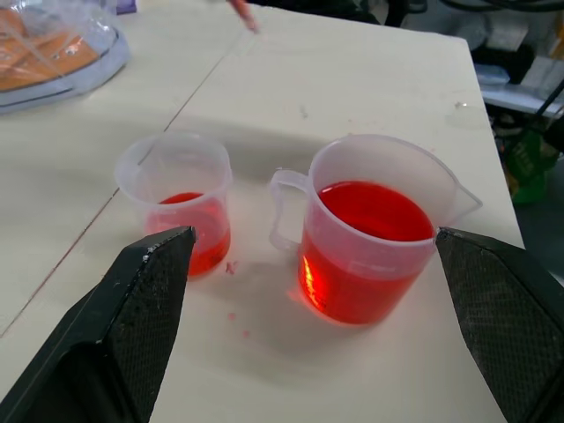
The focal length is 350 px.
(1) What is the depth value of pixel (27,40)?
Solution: 39.6 centimeters or so.
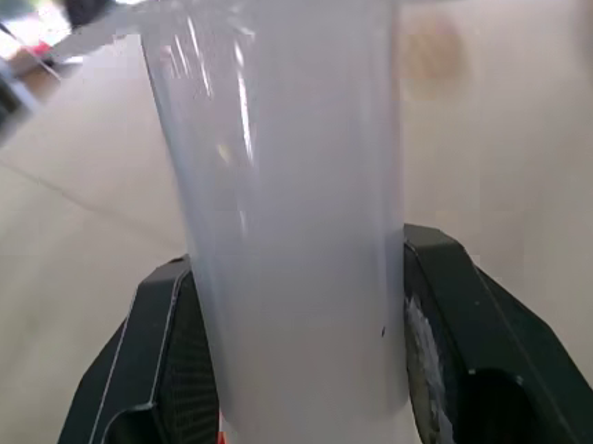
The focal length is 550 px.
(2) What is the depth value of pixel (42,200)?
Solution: 49.0 centimeters or so.
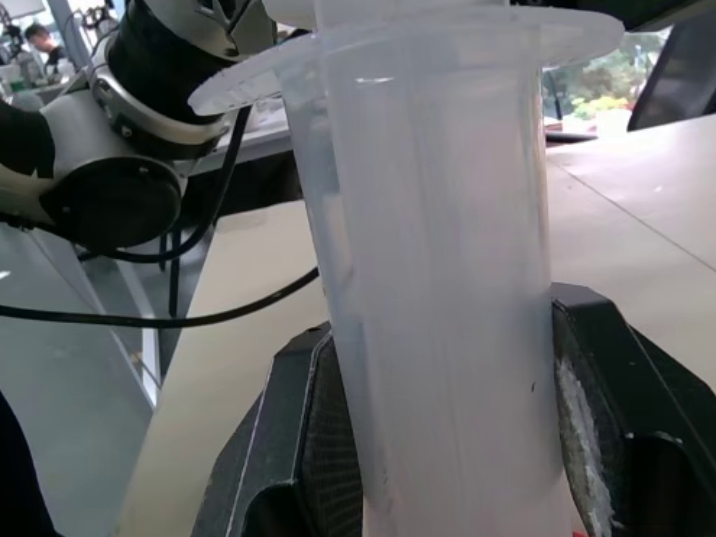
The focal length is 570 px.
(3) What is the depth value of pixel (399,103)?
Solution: 7.1 centimeters or so.
